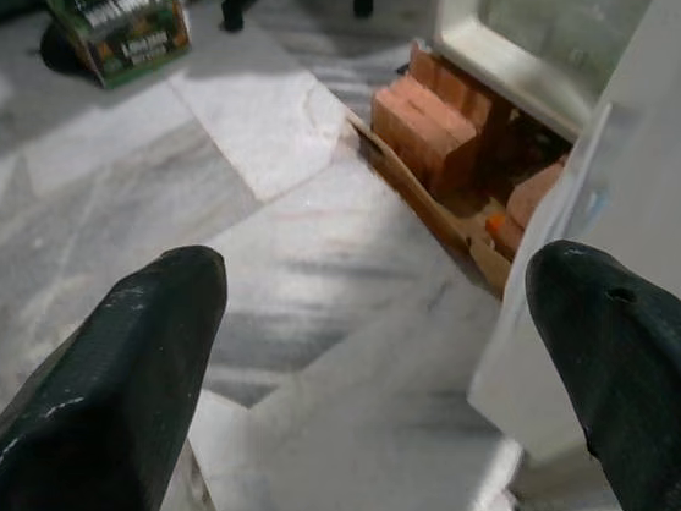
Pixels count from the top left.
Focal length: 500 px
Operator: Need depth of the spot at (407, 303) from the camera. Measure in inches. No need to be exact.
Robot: 33 in.
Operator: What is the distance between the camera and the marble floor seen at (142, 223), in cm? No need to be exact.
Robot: 96 cm.
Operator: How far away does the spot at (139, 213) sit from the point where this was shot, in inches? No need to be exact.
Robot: 38 in.
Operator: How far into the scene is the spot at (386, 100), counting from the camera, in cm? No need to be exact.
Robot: 92 cm.
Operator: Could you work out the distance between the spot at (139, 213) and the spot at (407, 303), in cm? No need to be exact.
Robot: 55 cm.
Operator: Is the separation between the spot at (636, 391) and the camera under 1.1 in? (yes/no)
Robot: No.
